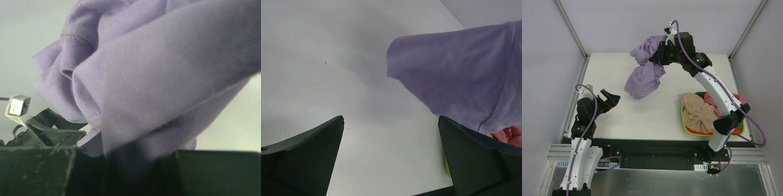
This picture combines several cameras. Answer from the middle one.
[request] Where along the depth axis is the spot at (378,48), counting from the camera?
[reply] Roughly 39.4 cm.
[request] Give me the depth of the spot at (422,16).
[reply] The camera is 54.7 cm from the spot at (422,16).
[request] From the camera, how far is the spot at (351,55)?
[reply] Its depth is about 34.2 cm.
[request] How far into the scene is the spot at (377,185), counting from the camera?
[reply] Maybe 35.1 cm.
